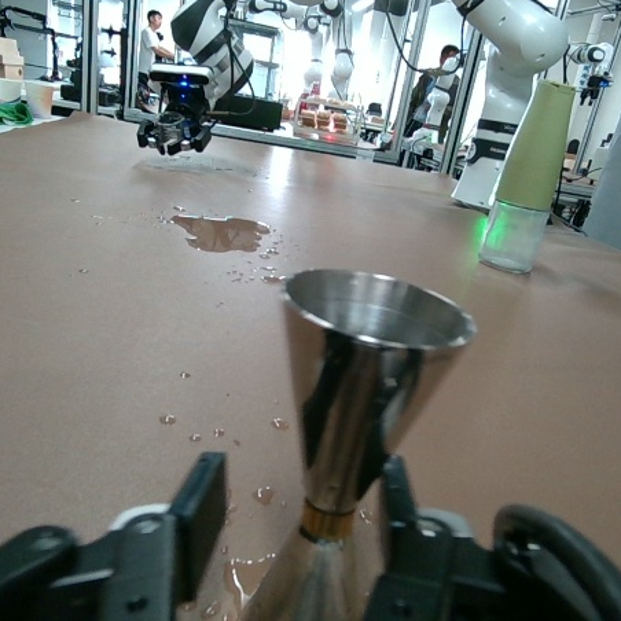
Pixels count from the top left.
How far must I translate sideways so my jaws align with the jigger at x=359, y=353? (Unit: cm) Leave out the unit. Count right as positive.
1.6
